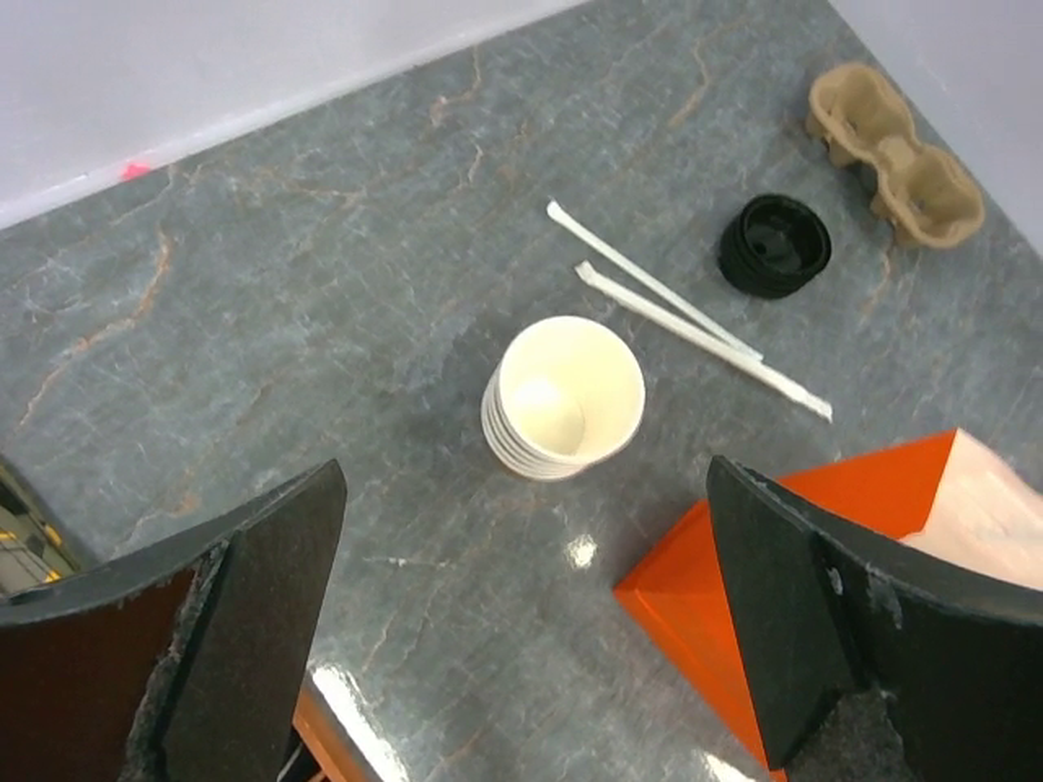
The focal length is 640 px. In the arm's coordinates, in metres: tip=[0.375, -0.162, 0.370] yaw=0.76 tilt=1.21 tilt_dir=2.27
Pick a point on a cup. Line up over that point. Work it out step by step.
Cup: at (563, 403)
Spot straight below the gripper: (453, 566)
Error right in the picture ≈ 0.053 m
Error up in the picture ≈ 0.083 m
Picture right, in the arm's axes = (cos(yaw), sin(yaw)) = (cos(0.76), sin(0.76)) = (0.725, 0.689)
Picture up, in the arm's axes = (-sin(yaw), cos(yaw)) = (-0.689, 0.725)
Move = error right × picture right + error up × picture up = 0.053 × (0.725, 0.689) + 0.083 × (-0.689, 0.725) = (-0.019, 0.097) m
Target = tip + move = (0.375, -0.162) + (-0.019, 0.097) = (0.356, -0.065) m
Length of the move = √((-0.019)² + 0.097²) = 0.099 m
Lined up before moving (within 0.02 m)? 0.099 ≥ 0.02, so no
